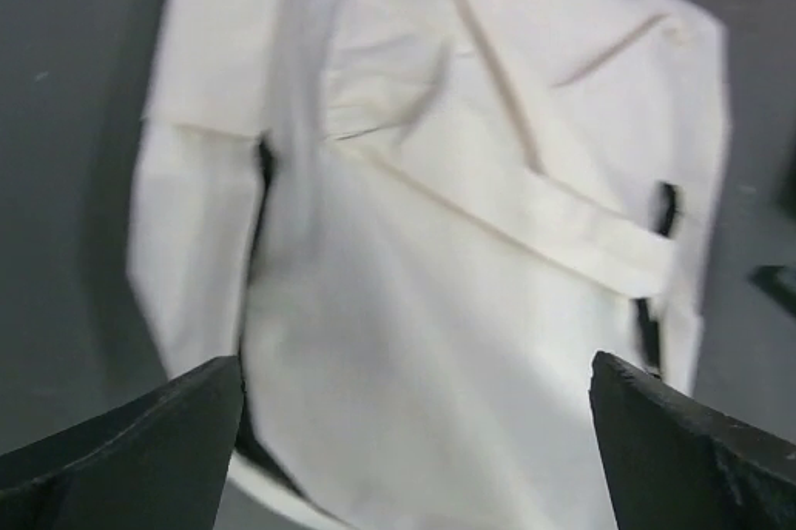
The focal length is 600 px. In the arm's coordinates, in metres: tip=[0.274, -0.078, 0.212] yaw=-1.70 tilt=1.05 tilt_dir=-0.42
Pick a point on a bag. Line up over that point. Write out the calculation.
Bag: at (448, 264)
Where the gripper would land: (280, 366)
Offset right in the picture ≈ 0.079 m
Offset up in the picture ≈ 0.050 m
Picture right, in the arm's axes = (cos(yaw), sin(yaw)) = (cos(-1.70), sin(-1.70)) = (-0.129, -0.992)
Picture up, in the arm's axes = (-sin(yaw), cos(yaw)) = (0.992, -0.129)
Move = offset right × picture right + offset up × picture up = 0.079 × (-0.129, -0.992) + 0.050 × (0.992, -0.129) = (0.039, -0.085) m
Target = tip + move = (0.274, -0.078) + (0.039, -0.085) = (0.313, -0.163) m
Length of the move = √(0.039² + (-0.085)²) = 0.094 m
Lined up to begin with (within 0.02 m)? 0.094 ≥ 0.02, so no
